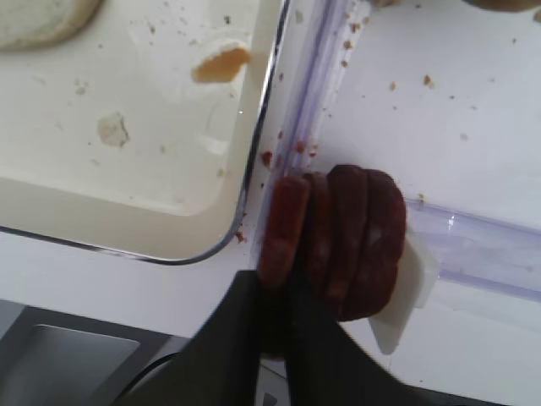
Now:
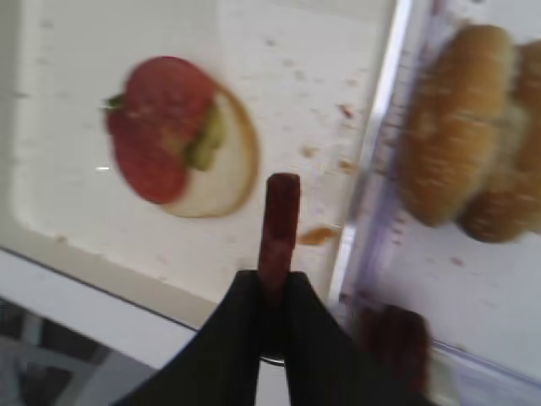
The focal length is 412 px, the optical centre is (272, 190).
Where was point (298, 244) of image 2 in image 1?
[193, 81]
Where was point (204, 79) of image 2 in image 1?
out of view
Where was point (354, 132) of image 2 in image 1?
out of view
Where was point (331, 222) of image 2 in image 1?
[248, 39]
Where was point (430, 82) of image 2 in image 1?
out of view
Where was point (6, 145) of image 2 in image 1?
out of view
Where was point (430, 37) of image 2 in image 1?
out of view
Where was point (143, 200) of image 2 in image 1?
out of view
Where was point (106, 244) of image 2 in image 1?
out of view
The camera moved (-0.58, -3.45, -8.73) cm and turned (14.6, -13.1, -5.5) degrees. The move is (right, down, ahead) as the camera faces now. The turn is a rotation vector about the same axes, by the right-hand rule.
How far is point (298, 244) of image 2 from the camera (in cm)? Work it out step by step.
Match in image 1: (193, 81)
Lens distortion: small
Without the rotation = (193, 81) rotated by (-14.6, 13.1, 5.5) degrees = (295, 187)
Parallax in y = 187 - 244 = -57 px
Pixels from centre = 187 - 190 = -3 px
Depth = (focal length · move down - pixels from centre · move ahead) / parallax = (412 · (-3.45) - (-3) · (-8.73)) / (-57) = (-1421.4 - 26.19) / (-57) = -1447.59 / (-57) = 25.4 cm
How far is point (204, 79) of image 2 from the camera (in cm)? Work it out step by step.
Match in image 1: out of view, so can't triangulate
Depth ≈ 23.8 cm
